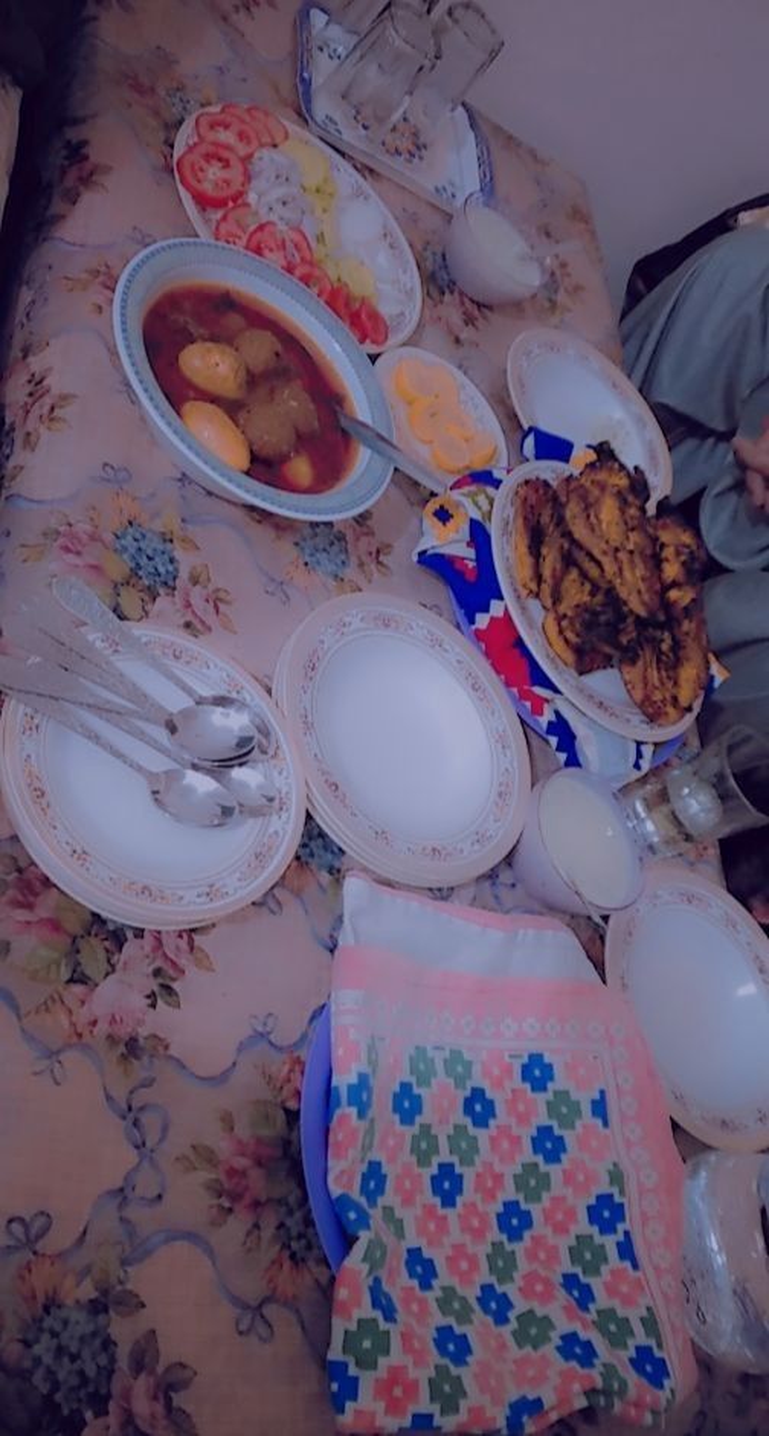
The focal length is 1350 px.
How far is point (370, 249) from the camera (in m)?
1.275
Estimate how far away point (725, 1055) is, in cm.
112.1
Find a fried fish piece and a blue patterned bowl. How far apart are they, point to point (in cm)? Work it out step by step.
Fried fish piece: at (617, 533), depth ≈ 121.8 cm
Blue patterned bowl: at (299, 319), depth ≈ 115.4 cm
Gap in the image plane ≈ 33.3 cm
Depth gap = 121.8 - 115.4 = 6.4 cm
Total distance = √(gap in the image plane² + depth gap²) = √(33.3² + 6.4²) = 33.9 cm
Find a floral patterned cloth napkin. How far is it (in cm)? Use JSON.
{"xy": [498, 1195], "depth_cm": 90.3}
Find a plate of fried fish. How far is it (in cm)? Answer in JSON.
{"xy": [604, 594], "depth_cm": 120.1}
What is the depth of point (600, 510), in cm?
121.5
